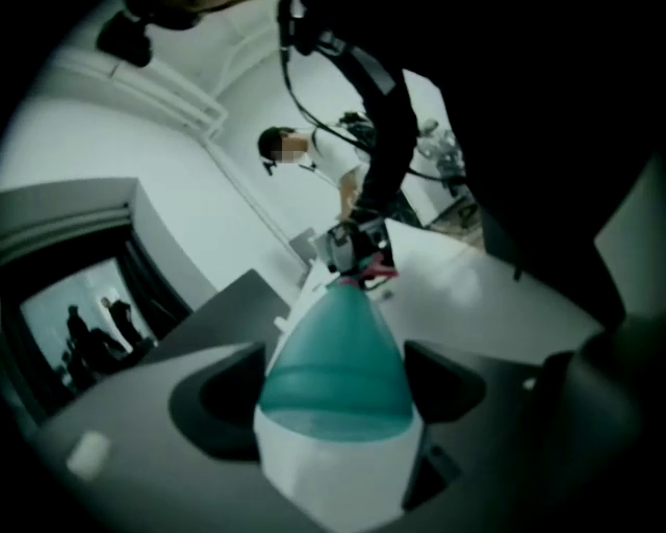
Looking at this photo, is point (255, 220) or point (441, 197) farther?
point (441, 197)

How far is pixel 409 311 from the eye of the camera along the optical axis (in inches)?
10.32

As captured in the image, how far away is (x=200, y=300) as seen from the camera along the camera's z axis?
1.908 feet

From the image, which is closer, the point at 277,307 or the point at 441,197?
the point at 277,307

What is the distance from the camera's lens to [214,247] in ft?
2.256

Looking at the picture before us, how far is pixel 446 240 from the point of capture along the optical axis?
0.335 metres

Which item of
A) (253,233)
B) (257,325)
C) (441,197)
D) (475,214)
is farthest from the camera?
(441,197)

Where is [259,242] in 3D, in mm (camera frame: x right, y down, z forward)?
(-579, -194, 1142)

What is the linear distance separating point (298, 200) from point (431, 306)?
1.735m

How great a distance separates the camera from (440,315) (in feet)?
0.690

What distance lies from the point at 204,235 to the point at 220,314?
1.841 ft

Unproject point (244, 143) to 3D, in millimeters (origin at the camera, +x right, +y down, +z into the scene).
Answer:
(-1044, -1439, 1387)

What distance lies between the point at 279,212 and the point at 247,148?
2.886 feet

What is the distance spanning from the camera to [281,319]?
0.532 metres

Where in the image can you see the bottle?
[334,358]

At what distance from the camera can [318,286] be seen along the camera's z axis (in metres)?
0.694

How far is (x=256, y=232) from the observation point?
1196 millimetres

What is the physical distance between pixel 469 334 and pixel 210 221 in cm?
114.1
